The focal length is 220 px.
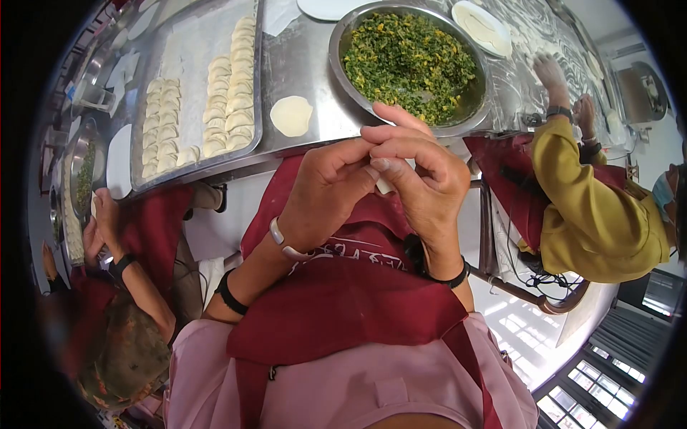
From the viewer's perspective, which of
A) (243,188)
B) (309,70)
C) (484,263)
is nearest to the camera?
(309,70)

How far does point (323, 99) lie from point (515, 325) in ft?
16.058

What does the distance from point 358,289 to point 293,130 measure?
274 millimetres

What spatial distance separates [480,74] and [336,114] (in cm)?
28.9

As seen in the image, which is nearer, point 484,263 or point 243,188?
point 484,263

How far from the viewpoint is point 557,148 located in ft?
0.863

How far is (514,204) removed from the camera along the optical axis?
0.481 metres

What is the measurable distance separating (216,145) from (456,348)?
450mm

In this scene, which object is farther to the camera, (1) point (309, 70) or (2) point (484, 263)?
(2) point (484, 263)

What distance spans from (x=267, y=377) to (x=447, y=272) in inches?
8.69

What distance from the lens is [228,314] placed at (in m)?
0.213

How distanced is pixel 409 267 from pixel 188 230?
113.6 cm

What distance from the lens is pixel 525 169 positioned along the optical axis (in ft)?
1.429

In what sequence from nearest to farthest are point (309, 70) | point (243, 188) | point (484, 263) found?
point (309, 70) < point (484, 263) < point (243, 188)

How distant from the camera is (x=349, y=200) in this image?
18.5 centimetres

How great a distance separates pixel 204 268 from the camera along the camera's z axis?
529mm

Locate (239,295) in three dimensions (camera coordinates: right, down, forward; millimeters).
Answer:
(-131, 89, 206)

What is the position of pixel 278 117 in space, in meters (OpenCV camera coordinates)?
(-0.139, -0.168, 0.336)

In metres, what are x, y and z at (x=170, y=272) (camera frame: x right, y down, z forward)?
(-0.474, 0.145, 0.390)

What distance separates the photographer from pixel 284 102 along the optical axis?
334 mm

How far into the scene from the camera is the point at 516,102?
38.8 centimetres

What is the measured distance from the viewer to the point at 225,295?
8.52 inches
